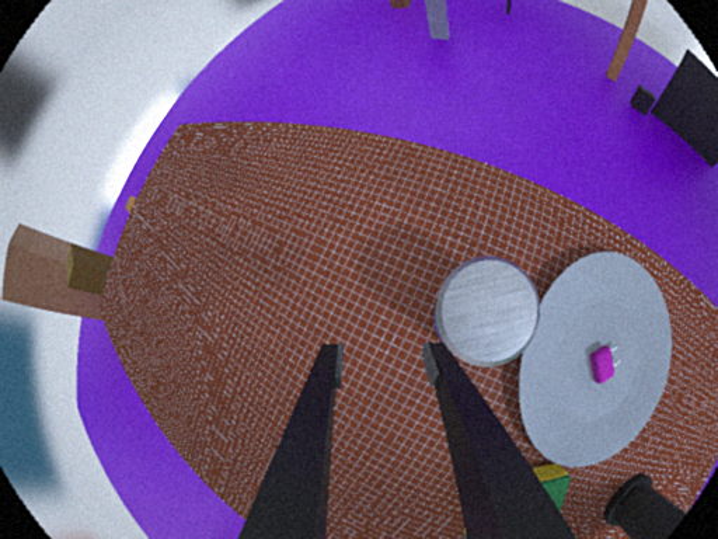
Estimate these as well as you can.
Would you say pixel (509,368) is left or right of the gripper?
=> right
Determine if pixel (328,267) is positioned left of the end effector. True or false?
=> true
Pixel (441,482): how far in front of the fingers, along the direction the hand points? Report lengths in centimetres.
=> Something like 2.3 cm.
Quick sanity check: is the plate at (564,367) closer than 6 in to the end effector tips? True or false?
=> false
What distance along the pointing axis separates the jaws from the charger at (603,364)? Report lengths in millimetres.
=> Still 39 mm.
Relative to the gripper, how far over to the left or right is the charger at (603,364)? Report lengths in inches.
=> Looks like 9.9 in right.
